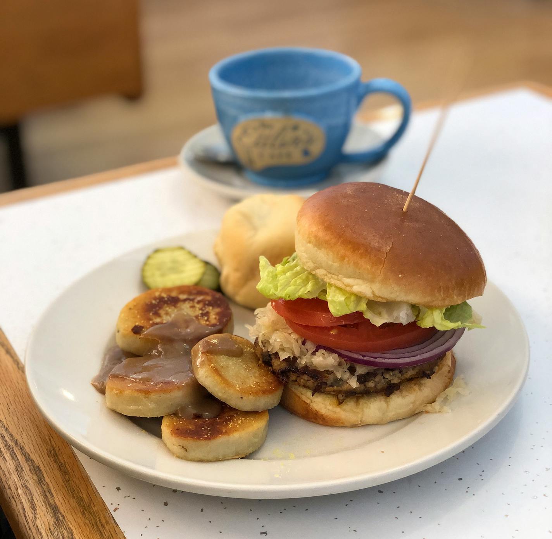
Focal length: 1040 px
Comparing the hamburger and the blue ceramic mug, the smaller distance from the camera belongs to the hamburger.
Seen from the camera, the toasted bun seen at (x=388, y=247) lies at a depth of 53.3 cm.
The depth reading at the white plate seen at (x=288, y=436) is 55.1 cm.
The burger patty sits 55.4 cm from the camera.
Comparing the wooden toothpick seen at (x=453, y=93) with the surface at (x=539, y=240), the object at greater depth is the surface at (x=539, y=240).
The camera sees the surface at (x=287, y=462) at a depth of 52.0 cm.
